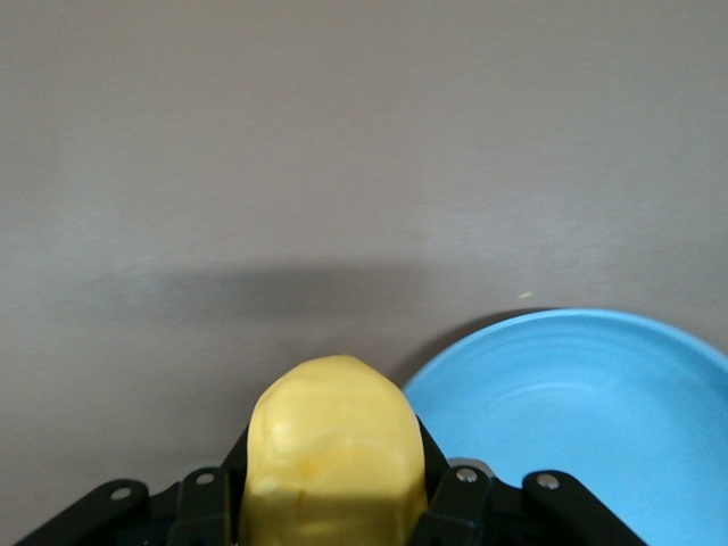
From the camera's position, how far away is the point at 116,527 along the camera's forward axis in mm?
98

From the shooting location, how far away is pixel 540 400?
21.8 cm

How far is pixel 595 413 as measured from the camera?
216 millimetres

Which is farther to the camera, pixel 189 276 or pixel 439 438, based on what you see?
pixel 189 276

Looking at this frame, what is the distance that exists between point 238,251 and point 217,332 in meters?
0.047

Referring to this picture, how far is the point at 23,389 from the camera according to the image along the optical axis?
26.2 centimetres

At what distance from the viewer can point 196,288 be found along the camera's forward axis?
0.812ft

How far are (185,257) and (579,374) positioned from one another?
0.715ft

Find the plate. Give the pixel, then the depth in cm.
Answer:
(592, 411), 21.7 cm

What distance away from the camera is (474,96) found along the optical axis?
0.227 metres

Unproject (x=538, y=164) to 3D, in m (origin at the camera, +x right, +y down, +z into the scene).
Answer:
(0.087, -0.056, 0.223)

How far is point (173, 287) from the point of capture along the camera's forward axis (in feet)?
0.818

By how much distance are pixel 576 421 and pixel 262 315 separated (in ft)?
0.562

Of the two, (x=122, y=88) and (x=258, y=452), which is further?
(x=122, y=88)

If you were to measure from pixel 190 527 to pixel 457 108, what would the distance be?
0.213 m

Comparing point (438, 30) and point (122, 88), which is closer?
point (438, 30)

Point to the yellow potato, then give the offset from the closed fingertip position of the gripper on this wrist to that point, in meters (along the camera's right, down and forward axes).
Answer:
(332, 437), offset (0.002, -0.017, -0.049)

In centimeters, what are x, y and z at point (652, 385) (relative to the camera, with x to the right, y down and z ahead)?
(13.8, 5.3, 21.1)

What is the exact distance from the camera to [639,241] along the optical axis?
0.218 m
